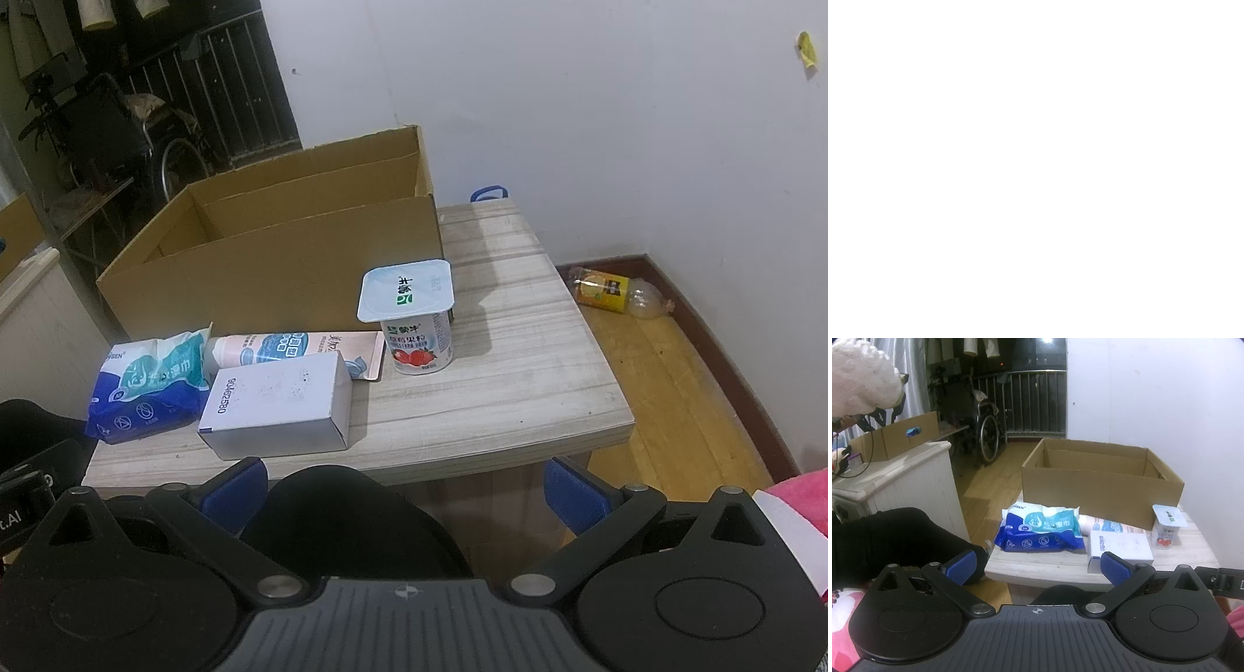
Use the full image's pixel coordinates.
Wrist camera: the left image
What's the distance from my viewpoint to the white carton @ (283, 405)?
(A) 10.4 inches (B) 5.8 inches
(A)
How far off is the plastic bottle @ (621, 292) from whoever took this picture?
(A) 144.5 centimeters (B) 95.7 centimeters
(B)
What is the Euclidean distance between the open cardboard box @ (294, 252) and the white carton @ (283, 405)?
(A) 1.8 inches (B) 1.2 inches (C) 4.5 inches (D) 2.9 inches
(C)
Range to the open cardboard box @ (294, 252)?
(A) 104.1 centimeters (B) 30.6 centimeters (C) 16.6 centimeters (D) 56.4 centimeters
(B)
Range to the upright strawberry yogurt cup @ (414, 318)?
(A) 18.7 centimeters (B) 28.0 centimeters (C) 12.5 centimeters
(B)
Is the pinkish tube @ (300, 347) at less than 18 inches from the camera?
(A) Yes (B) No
(A)
